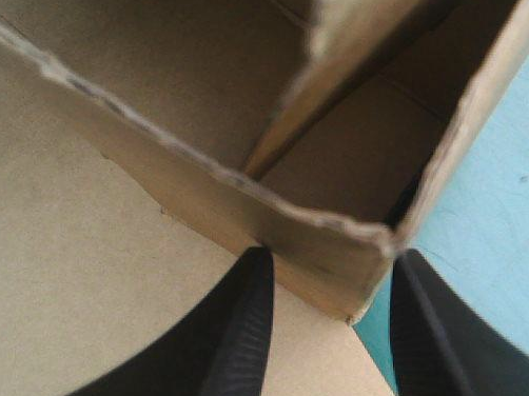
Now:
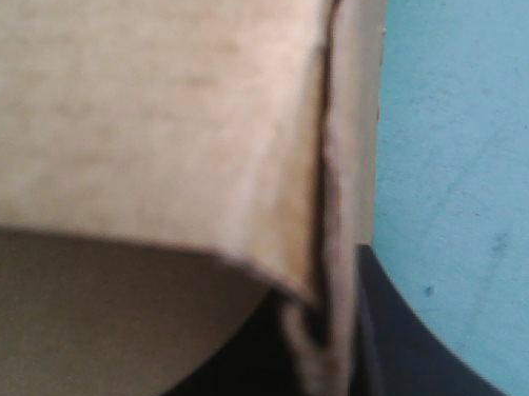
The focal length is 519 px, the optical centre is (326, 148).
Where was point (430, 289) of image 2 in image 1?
[525, 178]
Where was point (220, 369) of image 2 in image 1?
on the gripper
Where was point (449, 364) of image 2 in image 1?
on the gripper
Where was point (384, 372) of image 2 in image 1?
on the gripper
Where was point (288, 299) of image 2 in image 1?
on the gripper
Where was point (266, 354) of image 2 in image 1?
on the gripper
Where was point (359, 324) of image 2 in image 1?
on the gripper
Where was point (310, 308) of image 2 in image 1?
on the gripper
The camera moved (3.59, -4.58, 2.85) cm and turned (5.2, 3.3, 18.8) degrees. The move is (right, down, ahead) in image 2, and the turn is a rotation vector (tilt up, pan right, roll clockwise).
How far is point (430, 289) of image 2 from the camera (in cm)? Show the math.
Match in image 1: (525, 178)
Lens distortion: small
Corrected for the turn = (525, 178) rotated by (-5.2, -3.3, -18.8) degrees = (499, 164)
Parallax in y = 164 - 289 = -125 px
Pixels from centre = 164 - 148 = 16 px
Depth = (focal length · move down - pixels from centre · move ahead) / parallax = (519 · (-4.58) - 16 · 2.85) / (-125) = (-2377.02 - 45.6) / (-125) = -2422.62 / (-125) = 19.4 cm
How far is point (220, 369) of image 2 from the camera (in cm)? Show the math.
Match in image 1: it moves with the camera, so can't triangulate
Depth ≈ 7.2 cm
